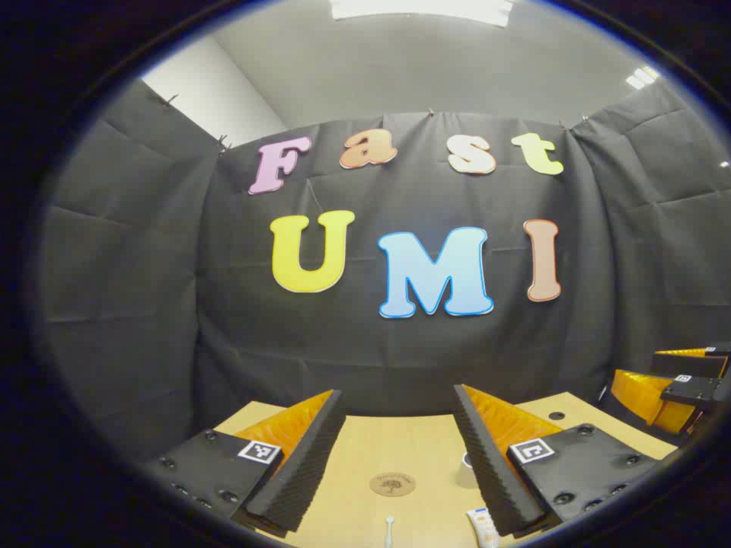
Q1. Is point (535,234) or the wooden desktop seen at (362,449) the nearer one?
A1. The wooden desktop seen at (362,449) is in front.

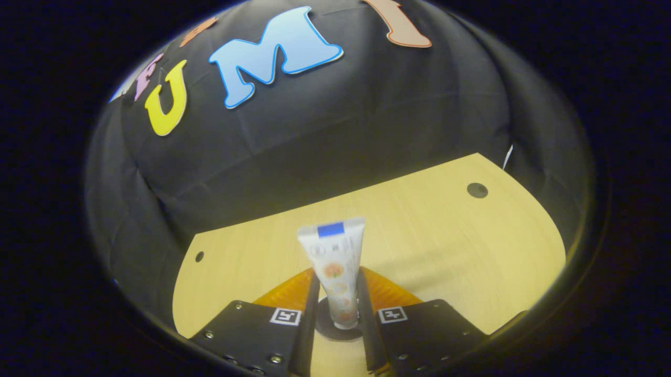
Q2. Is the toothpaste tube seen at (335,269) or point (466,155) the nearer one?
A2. The toothpaste tube seen at (335,269) is in front.

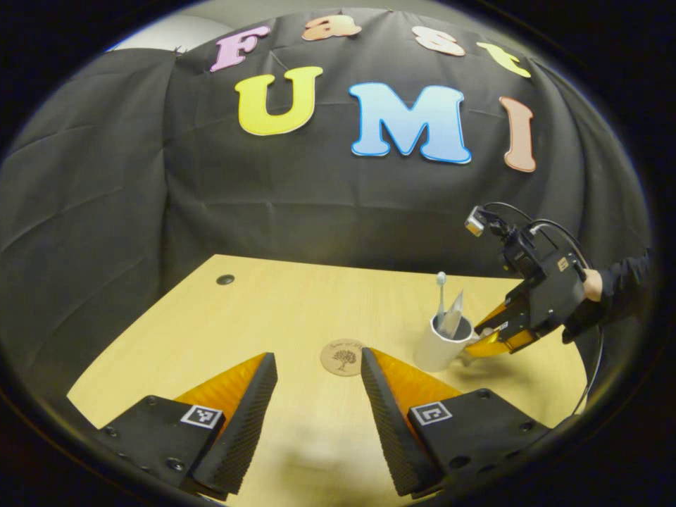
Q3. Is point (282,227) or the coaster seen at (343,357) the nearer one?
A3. The coaster seen at (343,357) is in front.

